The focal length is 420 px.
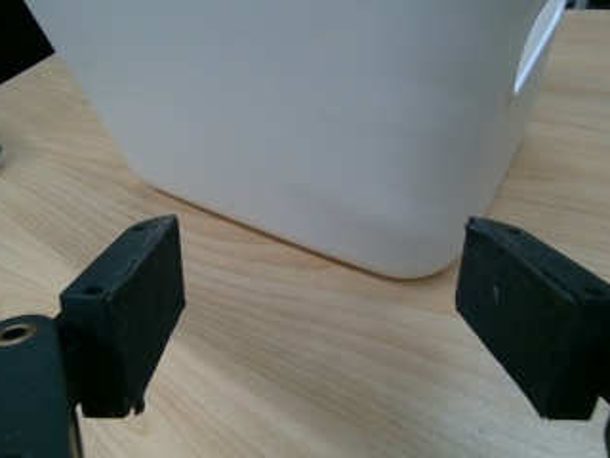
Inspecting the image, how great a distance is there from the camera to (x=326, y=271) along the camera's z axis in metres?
0.23

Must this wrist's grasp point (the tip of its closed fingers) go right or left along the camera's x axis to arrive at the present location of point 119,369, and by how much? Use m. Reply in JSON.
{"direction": "left", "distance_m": 0.035}

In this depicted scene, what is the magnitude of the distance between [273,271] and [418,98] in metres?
0.14

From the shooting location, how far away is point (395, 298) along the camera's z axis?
21.1cm

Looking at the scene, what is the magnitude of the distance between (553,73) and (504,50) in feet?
0.79

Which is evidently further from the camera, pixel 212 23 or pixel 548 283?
pixel 212 23

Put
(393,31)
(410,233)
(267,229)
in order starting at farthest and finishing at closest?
(267,229), (410,233), (393,31)

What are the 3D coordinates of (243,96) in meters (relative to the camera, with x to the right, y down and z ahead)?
(-0.025, -0.052, 0.163)

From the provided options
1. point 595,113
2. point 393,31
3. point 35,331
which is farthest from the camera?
point 595,113

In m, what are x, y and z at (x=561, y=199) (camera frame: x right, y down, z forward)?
(0.143, -0.016, 0.237)

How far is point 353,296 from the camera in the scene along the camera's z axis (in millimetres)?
216

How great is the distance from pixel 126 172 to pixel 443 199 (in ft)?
0.86

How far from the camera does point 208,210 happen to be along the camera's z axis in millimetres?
267

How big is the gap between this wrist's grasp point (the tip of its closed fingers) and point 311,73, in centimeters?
6.3

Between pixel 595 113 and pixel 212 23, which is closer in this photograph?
pixel 212 23

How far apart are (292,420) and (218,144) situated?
5.15 inches

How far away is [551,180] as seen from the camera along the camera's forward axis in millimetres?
248

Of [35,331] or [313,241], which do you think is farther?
[313,241]

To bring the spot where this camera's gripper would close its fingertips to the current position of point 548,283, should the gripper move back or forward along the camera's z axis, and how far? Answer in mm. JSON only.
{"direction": "back", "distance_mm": 38}

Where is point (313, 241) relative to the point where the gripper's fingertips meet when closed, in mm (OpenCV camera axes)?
(0, 0, 105)

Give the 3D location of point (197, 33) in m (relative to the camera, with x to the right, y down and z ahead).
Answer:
(-0.040, -0.072, 0.150)

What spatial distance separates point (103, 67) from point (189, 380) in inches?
6.39

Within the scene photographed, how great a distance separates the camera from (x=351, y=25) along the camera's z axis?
0.12m

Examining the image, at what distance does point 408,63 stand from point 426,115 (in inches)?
0.75

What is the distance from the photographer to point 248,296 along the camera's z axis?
22.8 centimetres

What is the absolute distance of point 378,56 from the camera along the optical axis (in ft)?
0.40

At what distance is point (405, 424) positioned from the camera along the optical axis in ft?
0.56
